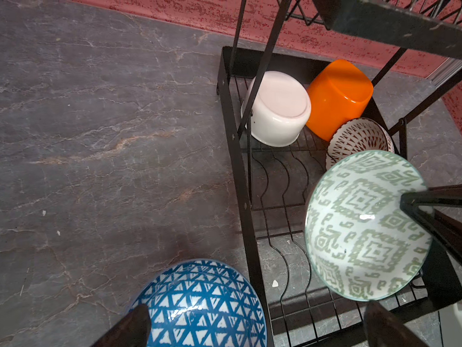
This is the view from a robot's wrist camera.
Looking at a transparency of this image from the side where it reads correctly, is the dish rack near x=316, y=323 to the right or left?
Right.

Does dragging the dish rack near x=316, y=323 rightward take it away from the middle of the image?
Yes.

